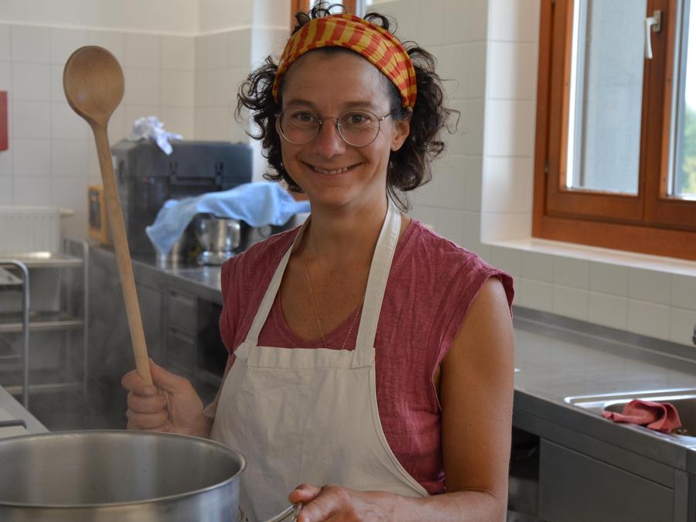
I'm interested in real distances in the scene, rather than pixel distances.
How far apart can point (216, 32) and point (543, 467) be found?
355cm

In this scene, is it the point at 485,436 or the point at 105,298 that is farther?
the point at 105,298

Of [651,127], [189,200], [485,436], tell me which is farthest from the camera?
[189,200]

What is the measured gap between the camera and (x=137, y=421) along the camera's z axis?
4.20ft

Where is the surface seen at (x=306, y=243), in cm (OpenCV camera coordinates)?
(-6, -3, 144)

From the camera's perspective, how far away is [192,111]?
5.32 m

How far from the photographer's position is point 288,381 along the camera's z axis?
51.8 inches

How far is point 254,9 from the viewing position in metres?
4.77

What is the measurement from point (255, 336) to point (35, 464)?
49cm

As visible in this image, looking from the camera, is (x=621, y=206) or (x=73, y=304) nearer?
(x=621, y=206)

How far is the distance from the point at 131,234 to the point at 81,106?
3119 millimetres

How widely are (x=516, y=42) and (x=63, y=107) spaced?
103 inches

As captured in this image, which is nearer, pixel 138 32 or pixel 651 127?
pixel 651 127

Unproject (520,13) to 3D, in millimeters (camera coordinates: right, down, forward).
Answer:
(533, -767, 3140)

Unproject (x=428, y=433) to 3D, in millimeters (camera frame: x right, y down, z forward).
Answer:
(100, 213, 1252)

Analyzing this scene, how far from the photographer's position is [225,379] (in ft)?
4.57

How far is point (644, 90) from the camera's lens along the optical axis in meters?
2.79

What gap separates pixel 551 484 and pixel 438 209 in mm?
1480

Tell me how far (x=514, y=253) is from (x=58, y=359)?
269cm

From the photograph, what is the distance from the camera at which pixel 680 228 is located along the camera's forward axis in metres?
2.71

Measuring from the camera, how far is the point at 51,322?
4.62m

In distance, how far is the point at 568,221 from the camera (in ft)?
10.3

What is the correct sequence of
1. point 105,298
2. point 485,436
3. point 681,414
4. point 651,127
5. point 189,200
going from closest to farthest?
point 485,436
point 681,414
point 651,127
point 189,200
point 105,298
